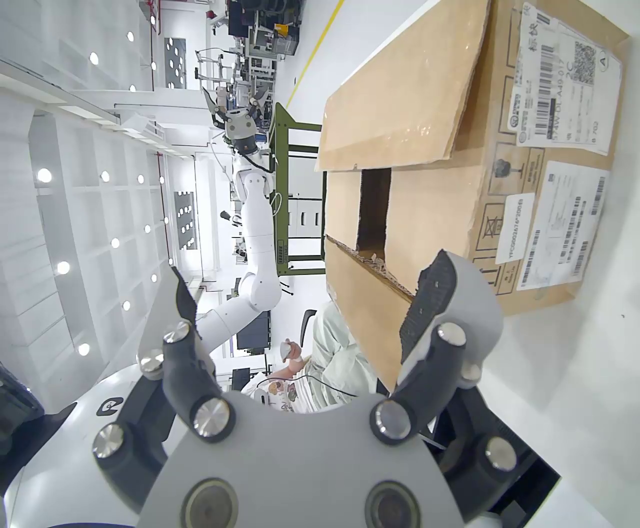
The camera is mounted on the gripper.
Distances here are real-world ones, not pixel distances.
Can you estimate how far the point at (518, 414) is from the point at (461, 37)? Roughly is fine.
39 cm
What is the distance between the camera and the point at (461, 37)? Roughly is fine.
14 cm
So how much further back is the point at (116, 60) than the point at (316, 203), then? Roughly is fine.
240 cm
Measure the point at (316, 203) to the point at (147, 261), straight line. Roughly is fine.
581 cm
